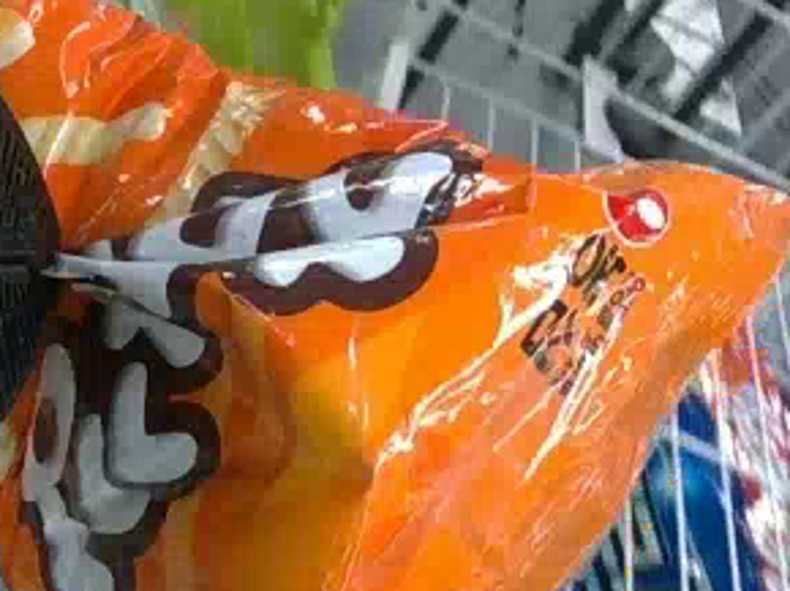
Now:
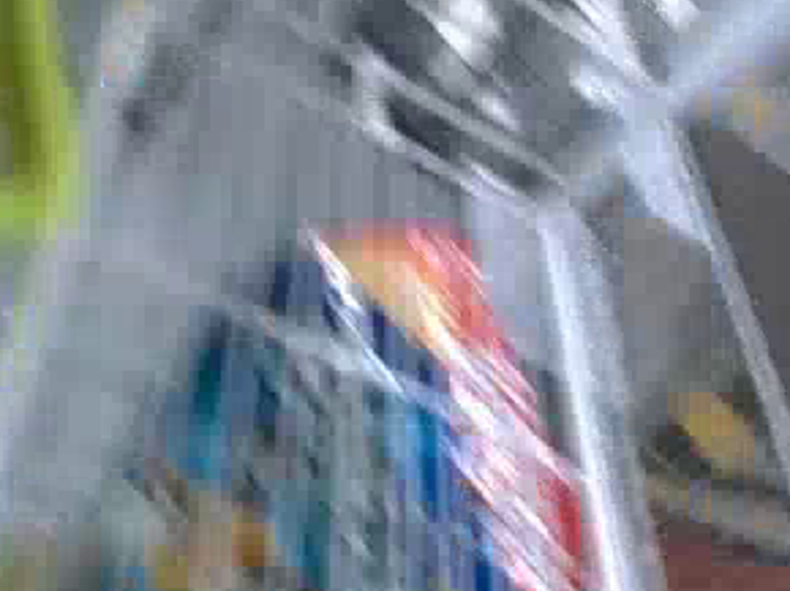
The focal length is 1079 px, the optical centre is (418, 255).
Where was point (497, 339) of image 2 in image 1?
[764, 379]
